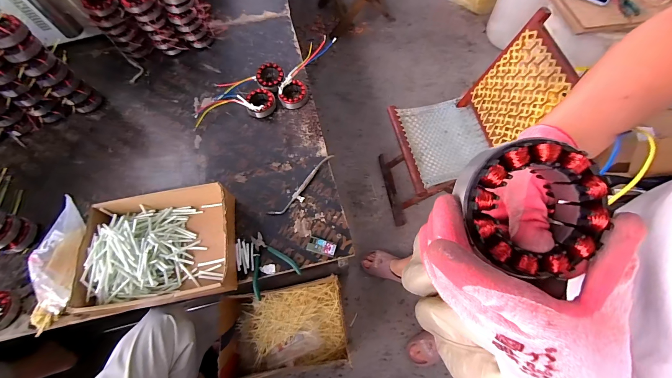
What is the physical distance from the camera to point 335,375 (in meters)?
1.07

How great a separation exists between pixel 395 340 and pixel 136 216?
99.9 centimetres

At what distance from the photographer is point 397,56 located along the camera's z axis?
5.414 ft

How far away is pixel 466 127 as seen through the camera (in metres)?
1.01

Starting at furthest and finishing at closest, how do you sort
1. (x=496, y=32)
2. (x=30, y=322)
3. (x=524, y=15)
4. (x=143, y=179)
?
(x=496, y=32) > (x=524, y=15) > (x=143, y=179) > (x=30, y=322)

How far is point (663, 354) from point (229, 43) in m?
1.16

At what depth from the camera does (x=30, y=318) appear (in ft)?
2.03

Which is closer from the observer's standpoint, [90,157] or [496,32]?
[90,157]

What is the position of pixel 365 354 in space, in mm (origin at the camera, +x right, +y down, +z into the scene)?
(114, 637, 1104)

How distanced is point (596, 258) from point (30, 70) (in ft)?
3.80

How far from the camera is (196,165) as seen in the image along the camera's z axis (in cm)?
80.5

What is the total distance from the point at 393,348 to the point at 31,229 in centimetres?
119.1

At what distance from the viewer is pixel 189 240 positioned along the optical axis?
70.0 cm

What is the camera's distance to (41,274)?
577 millimetres

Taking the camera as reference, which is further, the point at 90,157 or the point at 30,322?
the point at 90,157

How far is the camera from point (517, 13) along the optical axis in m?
1.44

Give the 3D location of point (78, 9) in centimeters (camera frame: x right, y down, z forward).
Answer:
(-72.9, -50.7, 81.2)

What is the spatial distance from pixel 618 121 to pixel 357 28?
1.76 m

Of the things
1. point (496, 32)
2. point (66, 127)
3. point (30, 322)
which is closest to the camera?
point (30, 322)

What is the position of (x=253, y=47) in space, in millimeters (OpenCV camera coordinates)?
(-282, -486, 986)

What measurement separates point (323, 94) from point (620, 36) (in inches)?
48.27

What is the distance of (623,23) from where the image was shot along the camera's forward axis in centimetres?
101.5

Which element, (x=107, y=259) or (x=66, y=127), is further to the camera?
(x=66, y=127)
